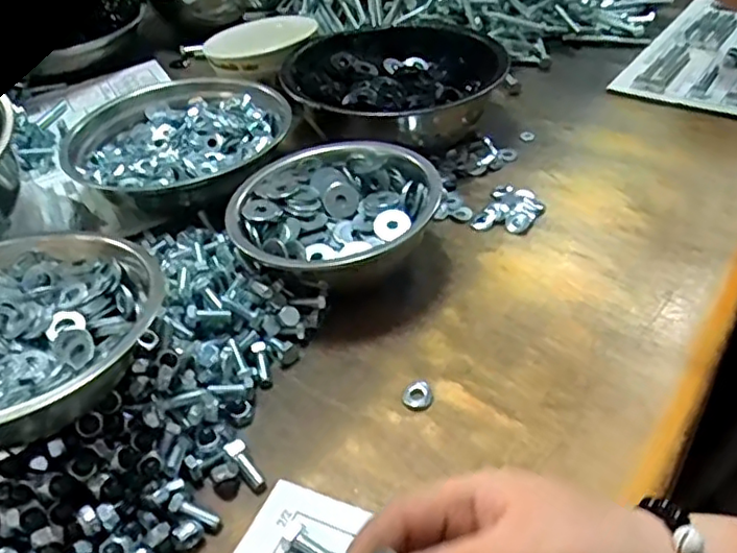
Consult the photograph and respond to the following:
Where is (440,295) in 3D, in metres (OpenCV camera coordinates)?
(0.059, 0.016, 0.539)

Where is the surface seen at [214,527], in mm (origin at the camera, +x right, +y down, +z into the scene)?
(-92, 150, 392)

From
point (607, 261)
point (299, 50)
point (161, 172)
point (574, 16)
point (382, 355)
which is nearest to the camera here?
point (382, 355)

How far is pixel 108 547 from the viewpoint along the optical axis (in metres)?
0.359

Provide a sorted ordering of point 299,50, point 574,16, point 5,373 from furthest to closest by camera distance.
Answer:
point 574,16 > point 299,50 > point 5,373

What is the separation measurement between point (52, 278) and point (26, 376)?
8.2 centimetres

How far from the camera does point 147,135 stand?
0.716m

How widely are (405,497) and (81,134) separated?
1.787ft

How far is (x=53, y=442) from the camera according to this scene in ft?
1.260

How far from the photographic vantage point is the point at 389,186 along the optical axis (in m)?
0.570

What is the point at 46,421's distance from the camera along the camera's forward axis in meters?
0.382

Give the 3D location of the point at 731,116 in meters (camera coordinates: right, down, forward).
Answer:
(0.408, -0.180, 0.740)

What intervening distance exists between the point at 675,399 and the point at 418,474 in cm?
18.1

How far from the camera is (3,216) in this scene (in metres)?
0.521

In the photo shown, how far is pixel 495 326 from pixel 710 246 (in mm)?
210

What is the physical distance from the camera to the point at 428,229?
1.971 ft

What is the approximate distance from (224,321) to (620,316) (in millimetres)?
304

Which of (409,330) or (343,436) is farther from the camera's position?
(409,330)

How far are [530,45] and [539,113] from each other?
0.165m

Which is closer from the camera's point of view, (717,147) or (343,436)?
(343,436)

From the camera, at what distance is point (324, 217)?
549 mm

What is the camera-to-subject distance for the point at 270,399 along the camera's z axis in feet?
1.541

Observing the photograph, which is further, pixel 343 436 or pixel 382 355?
pixel 382 355
